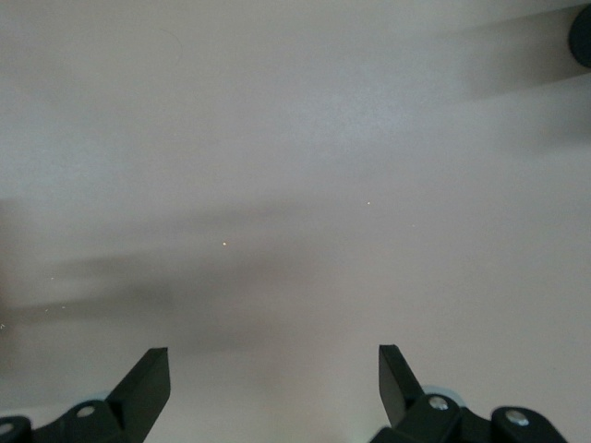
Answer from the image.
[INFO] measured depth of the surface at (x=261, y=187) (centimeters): 57.9
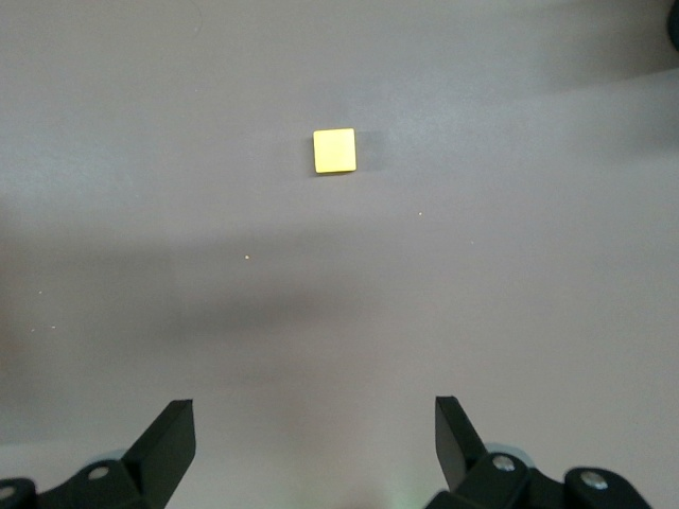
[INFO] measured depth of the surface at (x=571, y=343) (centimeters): 58.5
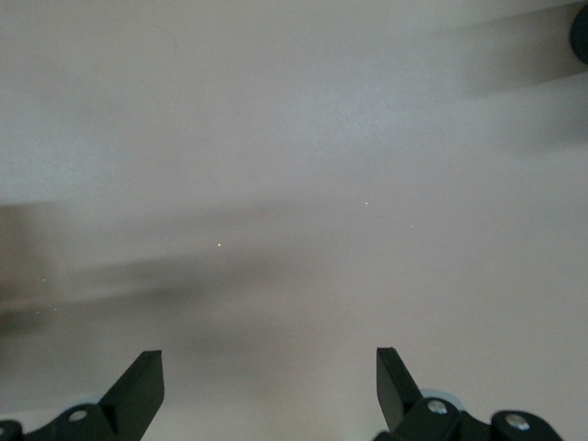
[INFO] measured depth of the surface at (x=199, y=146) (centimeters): 57.1
